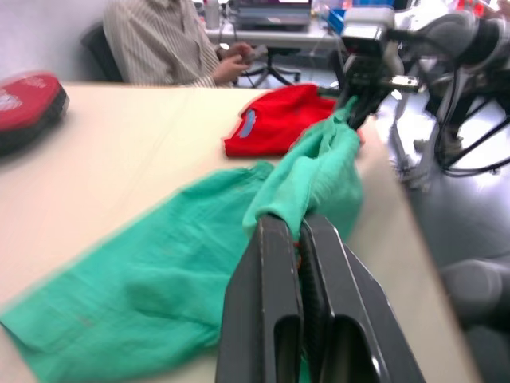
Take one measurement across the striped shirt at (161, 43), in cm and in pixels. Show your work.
Physical size ≈ 32.4 cm
Edge pixels: (108, 43), (211, 43)
Size in the image = 211 - 108 = 103 px
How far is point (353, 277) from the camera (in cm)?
6.5
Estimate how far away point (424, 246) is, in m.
0.36
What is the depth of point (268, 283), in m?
0.06
